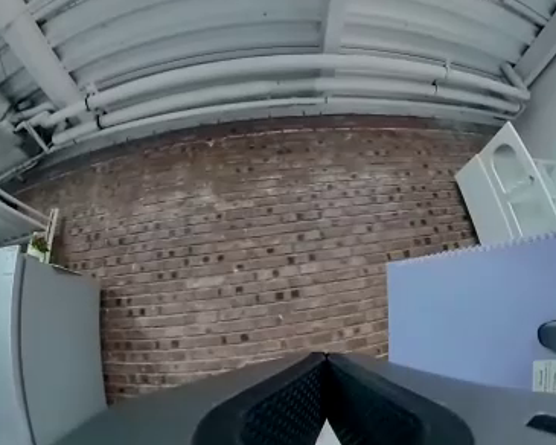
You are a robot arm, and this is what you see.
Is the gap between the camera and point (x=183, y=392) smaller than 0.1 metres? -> Yes.
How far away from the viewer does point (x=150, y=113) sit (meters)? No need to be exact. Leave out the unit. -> 1.4
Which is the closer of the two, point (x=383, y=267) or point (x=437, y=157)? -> point (x=383, y=267)
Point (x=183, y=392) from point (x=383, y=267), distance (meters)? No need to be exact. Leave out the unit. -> 1.2
